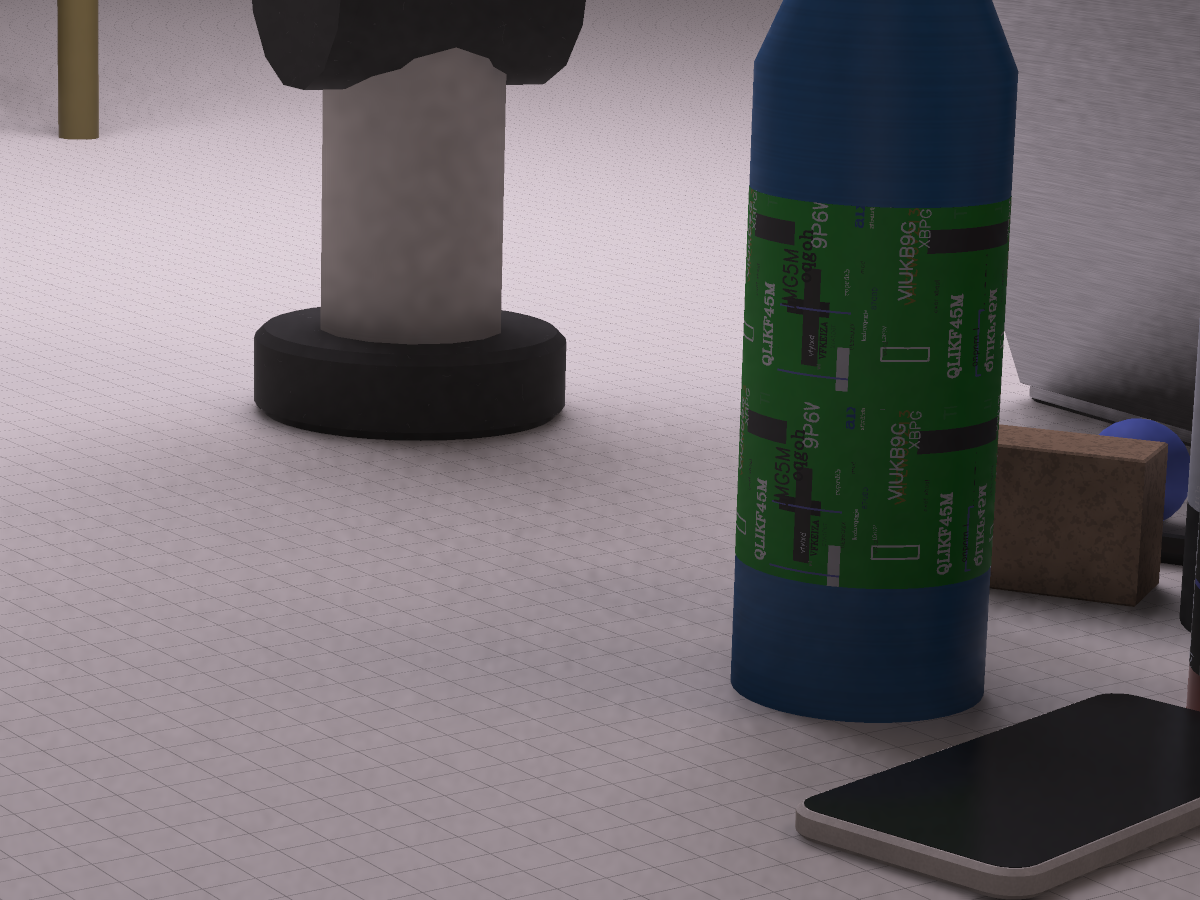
Does the spot at [608, 482] lie beyond 0.93 m of the camera? (Y/N) Y
How much extra distance from the camera does the box @ [1078, 515] have compared with the phone @ [1025, 799]? Answer in m. No need to be exact. Reply in plain English. Depth difference is 0.2 m.
depth of the spot at [759, 354]
Answer in m. No need to be exact. Reply in plain English. 0.9 m or so.
For my depth test, please say which of the spot at [1051, 243] and the spot at [265, 317] is the farther object. Reply in plain English. Probably the spot at [265, 317].
Of the spot at [898, 513] and the spot at [699, 129], which sits deeper in the scene? Reply in plain English. Farther: the spot at [699, 129]
Please determine how far apart the spot at [898, 513] and the phone @ [1025, 799] are. Answer in m. No need to be exact. Reply in plain English. It comes to 0.1 m.
